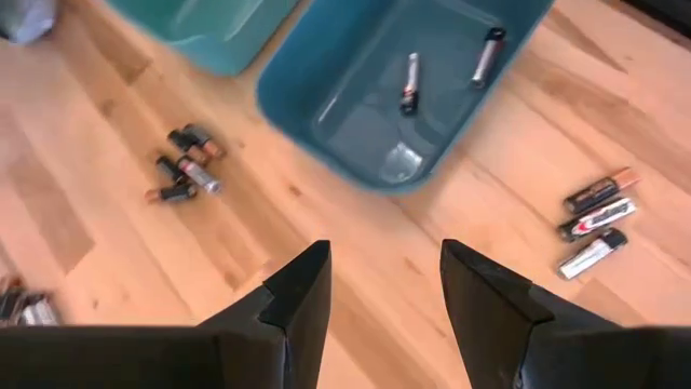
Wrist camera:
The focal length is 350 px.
Q: Which vertical direction in the image is the lighter teal bin seen at 184,28 from the copper-topped battery seen at 588,198? Answer up or down.
A: up
Q: Toward the blue-teal bin seen at 332,81: must the lighter teal bin seen at 184,28 shift left or right in the frame?
A: right
Q: Does moving the copper-topped battery seen at 588,198 to where the lighter teal bin seen at 184,28 is mean moving it farther from the camera or closer to the camera?
A: farther
Q: Given the copper-topped battery seen at 588,198, is the lighter teal bin seen at 184,28 left or right of it in the image?
A: left
